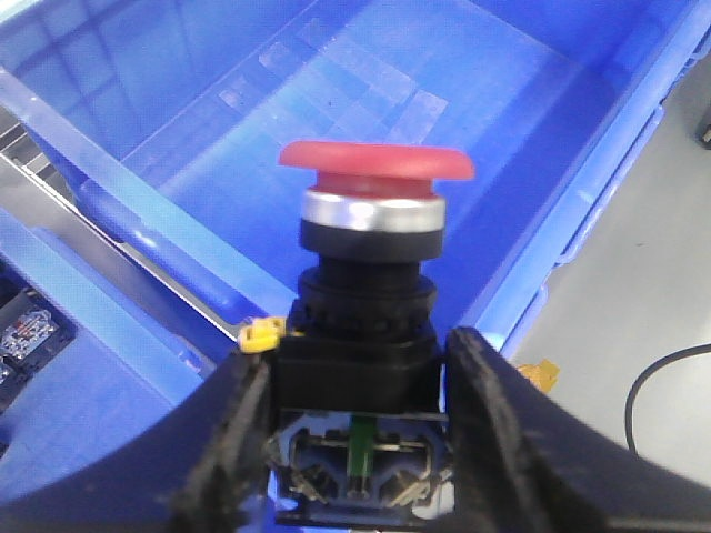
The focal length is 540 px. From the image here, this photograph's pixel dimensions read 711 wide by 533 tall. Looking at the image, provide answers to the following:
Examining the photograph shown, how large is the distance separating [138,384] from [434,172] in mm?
337

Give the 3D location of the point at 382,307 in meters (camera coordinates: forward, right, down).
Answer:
(0.106, 0.005, 0.013)

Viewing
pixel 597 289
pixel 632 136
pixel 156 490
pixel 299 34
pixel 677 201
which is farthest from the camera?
pixel 677 201

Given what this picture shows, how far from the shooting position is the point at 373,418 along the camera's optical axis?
0.109 meters

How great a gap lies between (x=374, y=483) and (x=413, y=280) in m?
0.041

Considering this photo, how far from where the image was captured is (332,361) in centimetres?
10.6

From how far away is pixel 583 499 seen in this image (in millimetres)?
61

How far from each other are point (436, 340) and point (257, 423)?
41 millimetres

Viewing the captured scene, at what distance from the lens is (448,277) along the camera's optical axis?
43.4cm

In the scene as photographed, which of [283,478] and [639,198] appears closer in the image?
[283,478]

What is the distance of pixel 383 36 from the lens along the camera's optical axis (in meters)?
0.540

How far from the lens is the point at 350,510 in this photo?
0.360 ft

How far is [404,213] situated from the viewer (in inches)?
4.05

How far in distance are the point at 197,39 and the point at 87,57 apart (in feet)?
0.326

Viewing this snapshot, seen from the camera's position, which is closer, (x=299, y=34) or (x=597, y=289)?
(x=299, y=34)

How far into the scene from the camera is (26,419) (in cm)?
36.1

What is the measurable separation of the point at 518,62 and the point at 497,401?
0.513 m

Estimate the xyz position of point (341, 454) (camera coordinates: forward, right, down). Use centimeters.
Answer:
(11.0, -0.3, 4.3)

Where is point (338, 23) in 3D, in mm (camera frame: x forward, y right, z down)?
(540, -18, -215)

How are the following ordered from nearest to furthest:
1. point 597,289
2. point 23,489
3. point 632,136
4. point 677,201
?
point 632,136
point 23,489
point 597,289
point 677,201

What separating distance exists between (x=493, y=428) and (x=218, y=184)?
15.52 inches

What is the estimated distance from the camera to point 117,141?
1.405 ft
